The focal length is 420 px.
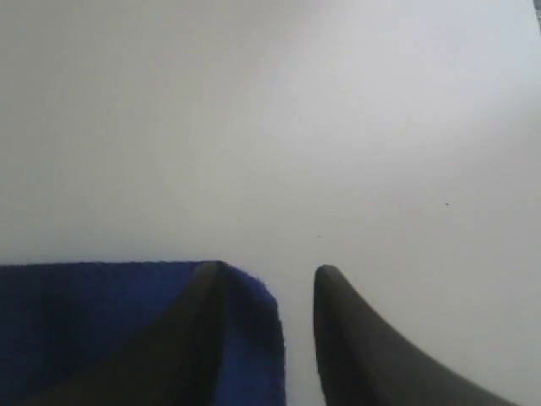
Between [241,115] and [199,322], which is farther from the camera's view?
[241,115]

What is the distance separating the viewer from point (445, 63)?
0.802ft

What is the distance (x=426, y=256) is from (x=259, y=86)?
0.11m

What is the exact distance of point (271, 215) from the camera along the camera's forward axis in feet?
0.56

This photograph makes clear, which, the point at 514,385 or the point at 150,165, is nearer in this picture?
the point at 150,165

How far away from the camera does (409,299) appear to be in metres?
0.18

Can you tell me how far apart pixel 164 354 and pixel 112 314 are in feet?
0.24

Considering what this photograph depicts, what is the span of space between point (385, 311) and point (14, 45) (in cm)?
17.8

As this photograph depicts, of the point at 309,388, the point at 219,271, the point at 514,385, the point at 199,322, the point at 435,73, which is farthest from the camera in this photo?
the point at 435,73

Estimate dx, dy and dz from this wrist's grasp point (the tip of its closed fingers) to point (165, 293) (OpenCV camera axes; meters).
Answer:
(-0.035, 0.005, 0.023)

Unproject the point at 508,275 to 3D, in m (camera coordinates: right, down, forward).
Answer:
(0.121, 0.045, 0.213)

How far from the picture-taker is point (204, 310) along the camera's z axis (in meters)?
0.09

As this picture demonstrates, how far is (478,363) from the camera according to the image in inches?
7.45

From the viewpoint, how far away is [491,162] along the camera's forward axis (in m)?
0.23

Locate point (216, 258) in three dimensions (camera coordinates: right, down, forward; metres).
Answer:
(-0.020, 0.027, 0.157)

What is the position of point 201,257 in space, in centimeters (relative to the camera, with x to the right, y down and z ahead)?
(-2.5, 2.7, 15.5)

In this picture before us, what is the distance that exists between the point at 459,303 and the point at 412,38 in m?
0.14

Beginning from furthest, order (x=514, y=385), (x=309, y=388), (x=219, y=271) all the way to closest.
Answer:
(x=514, y=385), (x=309, y=388), (x=219, y=271)

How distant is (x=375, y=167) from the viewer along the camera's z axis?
0.20 m

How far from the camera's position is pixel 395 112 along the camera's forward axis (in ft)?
0.71

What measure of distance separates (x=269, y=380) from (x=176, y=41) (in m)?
0.14

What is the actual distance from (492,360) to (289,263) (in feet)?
0.36

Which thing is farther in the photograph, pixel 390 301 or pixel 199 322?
pixel 390 301

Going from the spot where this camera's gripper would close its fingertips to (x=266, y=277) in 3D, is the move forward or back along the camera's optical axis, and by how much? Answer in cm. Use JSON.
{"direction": "forward", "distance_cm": 4.2}

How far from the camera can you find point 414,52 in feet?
0.78

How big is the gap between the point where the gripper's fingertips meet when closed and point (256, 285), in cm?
3.8

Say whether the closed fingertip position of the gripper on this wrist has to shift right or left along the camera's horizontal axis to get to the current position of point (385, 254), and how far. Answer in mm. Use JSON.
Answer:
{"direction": "right", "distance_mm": 53}
